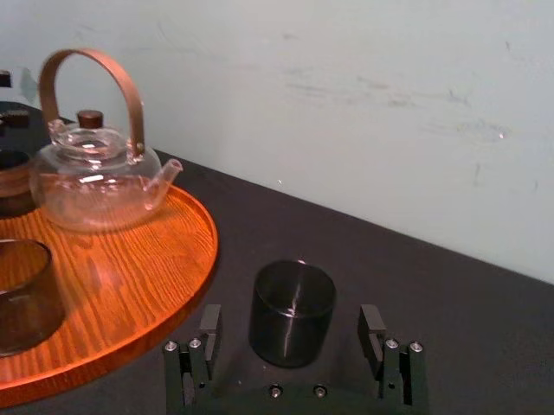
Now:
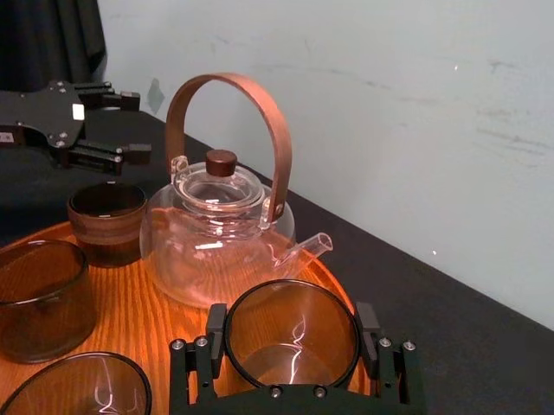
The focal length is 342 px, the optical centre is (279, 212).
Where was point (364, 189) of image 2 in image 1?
[225, 142]
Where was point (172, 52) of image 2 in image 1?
[38, 40]
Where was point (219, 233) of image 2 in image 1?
[98, 169]
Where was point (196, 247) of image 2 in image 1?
[81, 181]
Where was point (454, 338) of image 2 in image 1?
[286, 228]
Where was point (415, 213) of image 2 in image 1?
[262, 153]
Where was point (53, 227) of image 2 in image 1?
out of view
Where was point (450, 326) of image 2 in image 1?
[285, 222]
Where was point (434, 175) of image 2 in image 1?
[268, 122]
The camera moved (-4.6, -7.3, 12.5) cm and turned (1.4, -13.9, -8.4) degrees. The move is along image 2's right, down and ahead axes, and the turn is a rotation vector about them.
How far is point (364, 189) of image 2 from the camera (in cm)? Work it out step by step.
Match in image 1: (225, 142)
Lens distortion: small
Corrected for the turn = (225, 142) rotated by (-1.4, 13.9, 8.4) degrees = (318, 150)
Shift in x = 318 - 364 = -46 px
Pixels from centre = 318 - 279 = 39 px
Depth = (focal length · move right - pixels from centre · move ahead) / shift = (342 · (-4.6) - 39 · 12.5) / (-46) = (-1573.2 - 487.5) / (-46) = -2060.7 / (-46) = 44.8 cm
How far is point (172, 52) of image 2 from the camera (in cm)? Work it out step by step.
Match in image 1: (38, 40)
Lens distortion: small
Corrected for the turn = (38, 40) rotated by (-1.4, 13.9, 8.4) degrees = (170, 46)
Shift in y = 46 - 52 = -6 px, too small to triangulate
Depth by eye ≈ 64.7 cm
